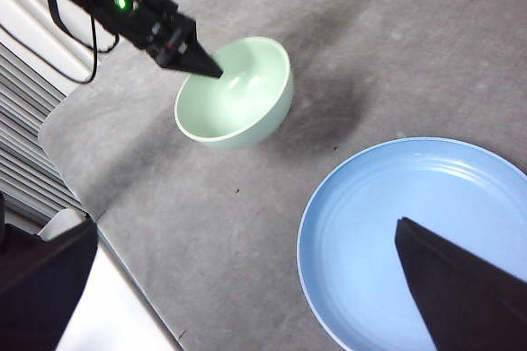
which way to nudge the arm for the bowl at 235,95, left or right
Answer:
left
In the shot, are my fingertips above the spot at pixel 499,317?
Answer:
yes
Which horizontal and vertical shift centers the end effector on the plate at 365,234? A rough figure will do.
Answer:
right: 11 cm / down: 15 cm
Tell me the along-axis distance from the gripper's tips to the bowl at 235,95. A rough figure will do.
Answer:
35 cm
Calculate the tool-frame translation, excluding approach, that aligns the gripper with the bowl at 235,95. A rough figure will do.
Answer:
left: 1 cm / down: 6 cm
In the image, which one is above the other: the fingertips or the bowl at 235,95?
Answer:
the bowl at 235,95
